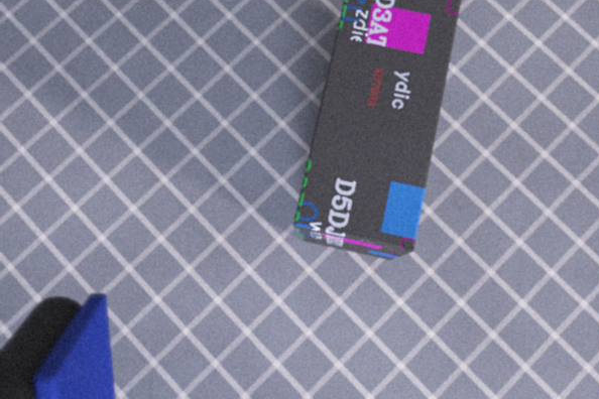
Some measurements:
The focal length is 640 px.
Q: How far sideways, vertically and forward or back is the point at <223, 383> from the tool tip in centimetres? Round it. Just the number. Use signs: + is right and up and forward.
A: (-5, -11, 15)
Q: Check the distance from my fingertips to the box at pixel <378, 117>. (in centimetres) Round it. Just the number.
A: 11
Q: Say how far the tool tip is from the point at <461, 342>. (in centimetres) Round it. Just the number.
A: 19
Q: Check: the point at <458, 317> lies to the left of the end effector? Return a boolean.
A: False
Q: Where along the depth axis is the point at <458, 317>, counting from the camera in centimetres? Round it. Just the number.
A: 27
